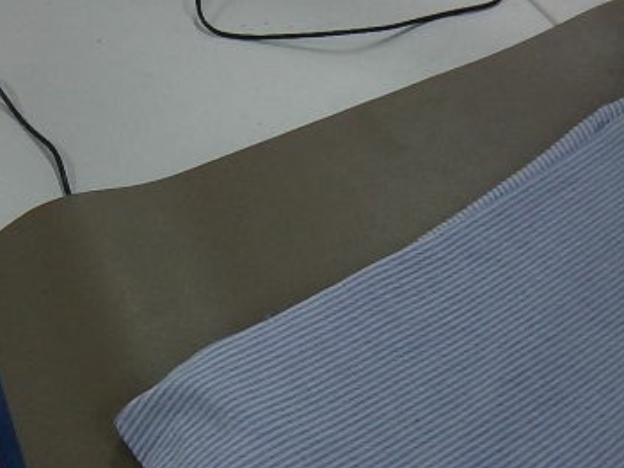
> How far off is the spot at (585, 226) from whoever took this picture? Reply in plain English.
The camera is separated from the spot at (585, 226) by 349 millimeters.
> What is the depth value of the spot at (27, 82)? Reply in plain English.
The z-distance from the camera to the spot at (27, 82) is 585 millimeters.
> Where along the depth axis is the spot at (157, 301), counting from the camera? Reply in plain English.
The spot at (157, 301) has a depth from the camera of 334 millimeters.
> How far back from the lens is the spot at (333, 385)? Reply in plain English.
The spot at (333, 385) sits 306 millimeters from the camera.
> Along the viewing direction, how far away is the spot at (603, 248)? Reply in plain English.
From where the picture was taken, the spot at (603, 248) is about 342 millimeters away.
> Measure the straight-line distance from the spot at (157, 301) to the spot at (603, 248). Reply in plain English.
Going straight from the spot at (157, 301) to the spot at (603, 248) covers 183 millimeters.
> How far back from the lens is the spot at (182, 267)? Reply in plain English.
The camera is separated from the spot at (182, 267) by 345 millimeters.
